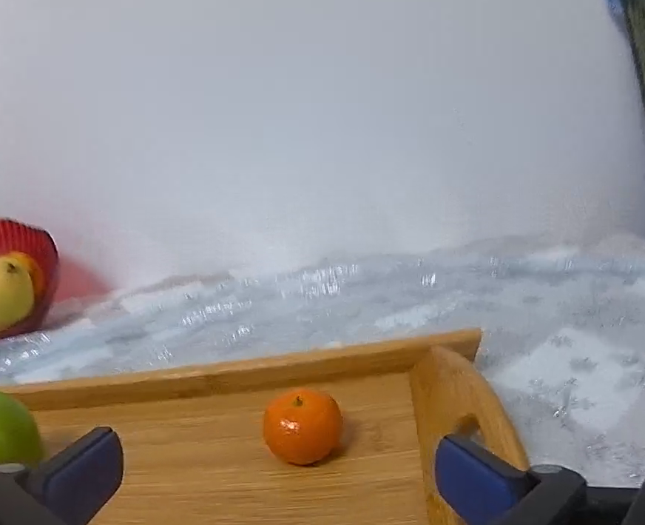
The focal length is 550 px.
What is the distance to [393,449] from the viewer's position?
0.811 feet

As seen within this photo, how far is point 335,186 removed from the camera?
2.077 ft

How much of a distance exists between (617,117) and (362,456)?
54.3 centimetres

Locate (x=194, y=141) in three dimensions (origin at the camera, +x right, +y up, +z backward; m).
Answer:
(-0.148, 0.143, -0.624)

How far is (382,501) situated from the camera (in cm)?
21.6

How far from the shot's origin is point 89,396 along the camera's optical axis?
1.078 ft

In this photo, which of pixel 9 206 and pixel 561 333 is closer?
pixel 561 333

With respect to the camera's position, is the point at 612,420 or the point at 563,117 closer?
the point at 612,420

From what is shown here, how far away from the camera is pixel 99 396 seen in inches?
12.91

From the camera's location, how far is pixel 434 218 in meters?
0.637

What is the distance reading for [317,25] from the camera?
1.880 feet

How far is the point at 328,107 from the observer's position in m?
0.604

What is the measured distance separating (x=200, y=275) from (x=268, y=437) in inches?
17.46

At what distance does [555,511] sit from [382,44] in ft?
1.887

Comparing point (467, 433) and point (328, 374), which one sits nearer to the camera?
point (467, 433)

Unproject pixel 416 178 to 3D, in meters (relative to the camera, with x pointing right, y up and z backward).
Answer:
(0.108, 0.096, -0.623)

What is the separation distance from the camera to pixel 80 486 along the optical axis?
10.1cm

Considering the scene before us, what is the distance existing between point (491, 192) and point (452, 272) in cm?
18.7

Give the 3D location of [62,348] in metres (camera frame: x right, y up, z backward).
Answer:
(-0.229, -0.074, -0.445)

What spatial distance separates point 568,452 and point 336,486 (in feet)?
0.365

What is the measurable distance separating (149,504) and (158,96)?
0.497m

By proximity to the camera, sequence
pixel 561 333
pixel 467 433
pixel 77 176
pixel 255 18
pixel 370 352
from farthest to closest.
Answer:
pixel 77 176 → pixel 255 18 → pixel 561 333 → pixel 370 352 → pixel 467 433

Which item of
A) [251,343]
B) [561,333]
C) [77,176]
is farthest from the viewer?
[77,176]
